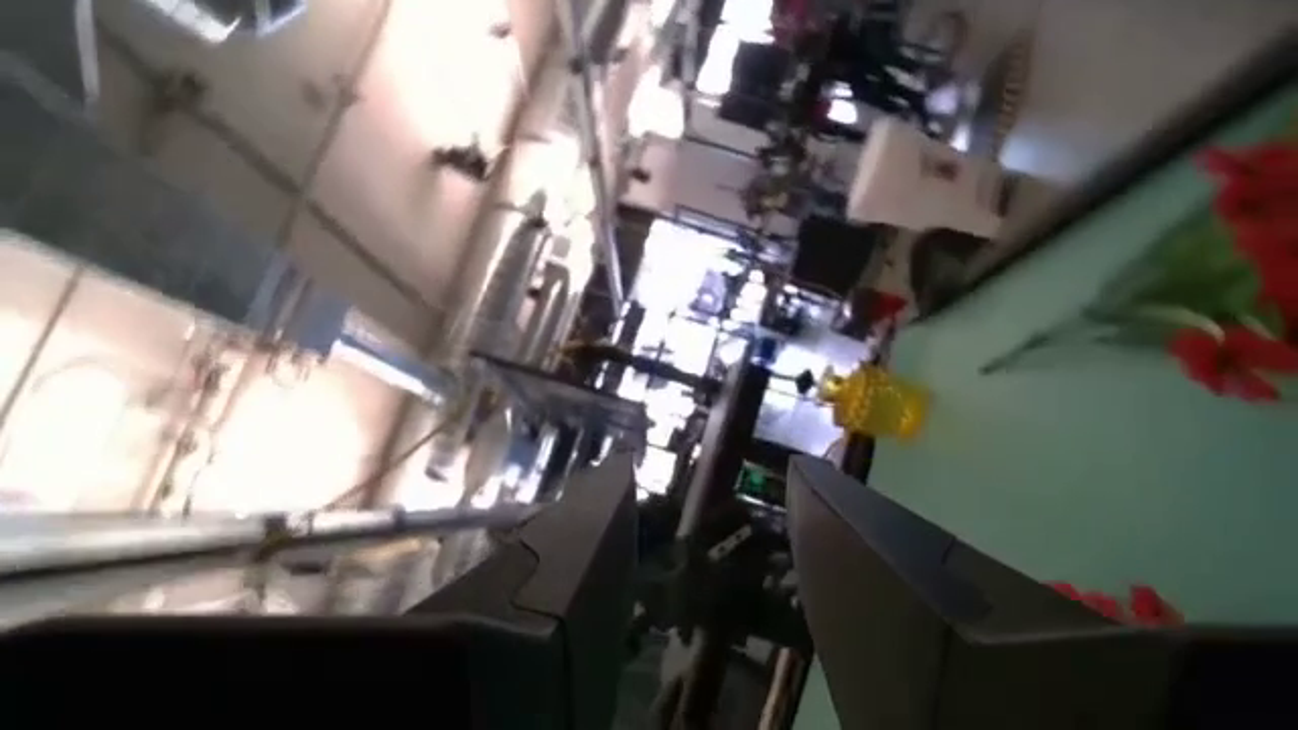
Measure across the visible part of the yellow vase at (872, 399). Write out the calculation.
Real size ~ 7.0 cm
Edge pixels: (861, 435), (883, 370)
Size in the image = sqrt((883 - 861)**2 + (435 - 370)**2) = 69 px
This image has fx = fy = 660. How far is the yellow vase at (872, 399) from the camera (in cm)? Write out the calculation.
Distance = focal length * real size / size in the image = 660 * 7.0 / 69 = 67.0 cm
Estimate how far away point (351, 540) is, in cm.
349.7
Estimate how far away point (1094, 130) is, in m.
2.33
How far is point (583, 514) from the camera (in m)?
0.08
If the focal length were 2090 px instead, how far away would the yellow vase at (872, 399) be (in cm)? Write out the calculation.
Distance = focal length * real size / size in the image = 2090 * 7.0 / 69 = 212.0 cm
